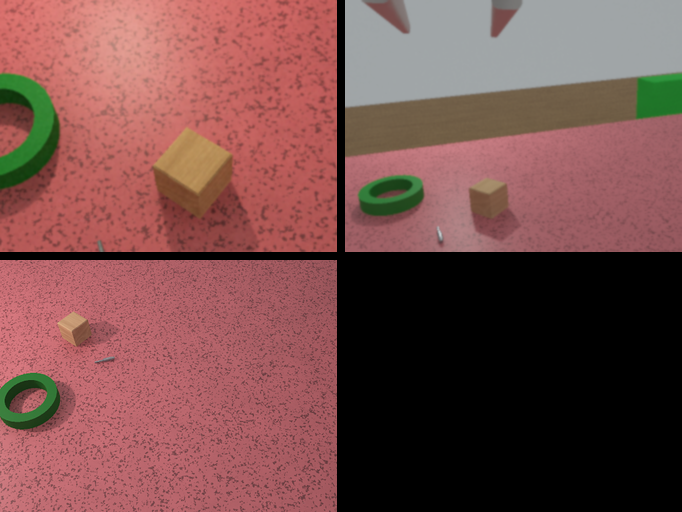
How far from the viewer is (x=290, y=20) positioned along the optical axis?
1.877 feet

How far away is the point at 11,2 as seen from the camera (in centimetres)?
61.8

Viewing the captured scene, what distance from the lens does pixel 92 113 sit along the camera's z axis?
0.530 meters

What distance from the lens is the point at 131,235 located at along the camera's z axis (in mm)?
460

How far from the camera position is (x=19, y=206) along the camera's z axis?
48.2 cm

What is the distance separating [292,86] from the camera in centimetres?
52.9

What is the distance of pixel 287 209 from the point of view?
0.463m

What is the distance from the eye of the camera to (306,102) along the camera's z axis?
1.701 ft
